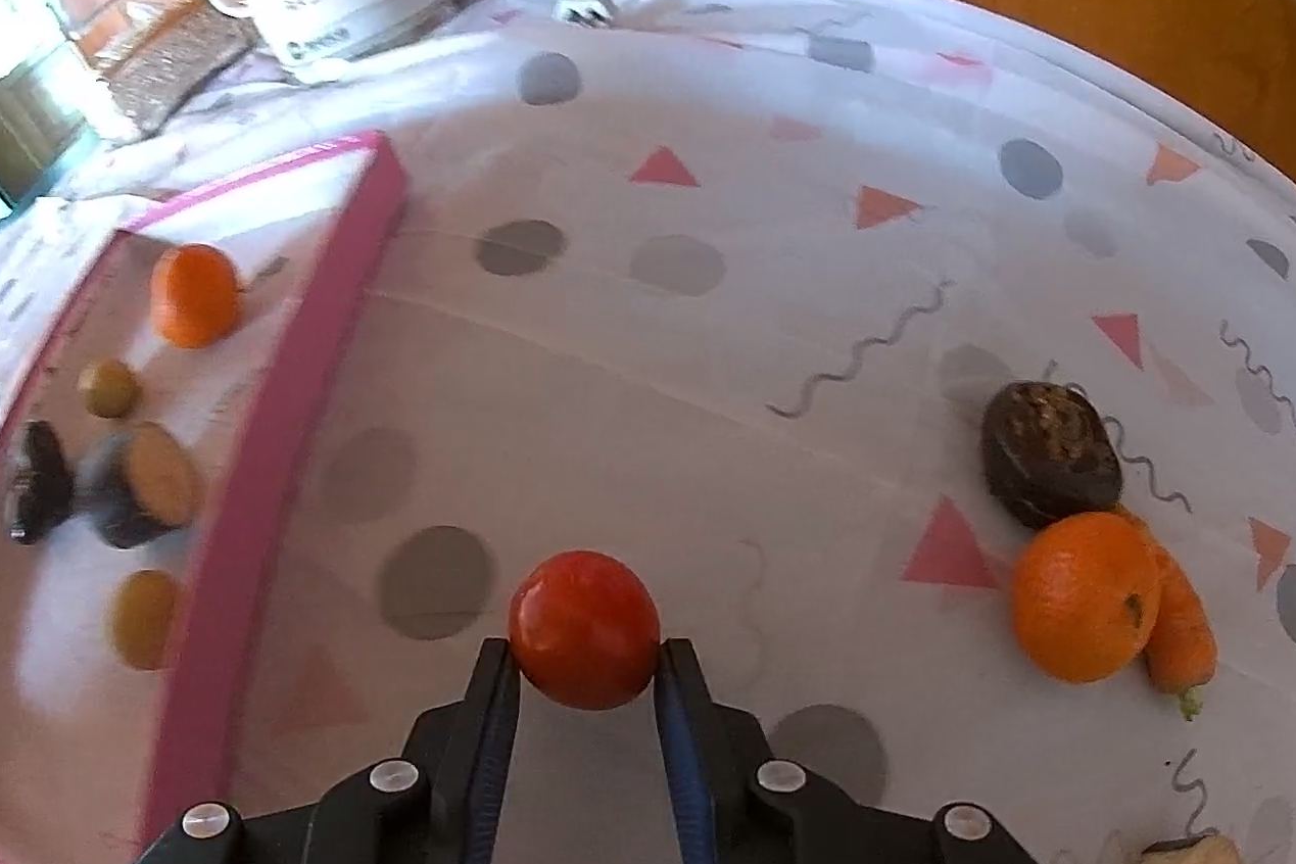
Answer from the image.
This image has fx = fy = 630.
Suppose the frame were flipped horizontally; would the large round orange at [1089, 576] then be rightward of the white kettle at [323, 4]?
No

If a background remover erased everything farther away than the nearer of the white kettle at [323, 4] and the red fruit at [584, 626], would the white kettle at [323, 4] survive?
No

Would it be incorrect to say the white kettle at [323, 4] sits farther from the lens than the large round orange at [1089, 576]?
No

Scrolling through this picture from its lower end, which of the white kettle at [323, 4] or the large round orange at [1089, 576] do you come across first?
The large round orange

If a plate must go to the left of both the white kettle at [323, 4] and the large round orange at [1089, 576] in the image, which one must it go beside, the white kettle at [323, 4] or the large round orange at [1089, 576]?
The white kettle

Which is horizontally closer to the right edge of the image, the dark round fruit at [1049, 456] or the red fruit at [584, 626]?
The dark round fruit

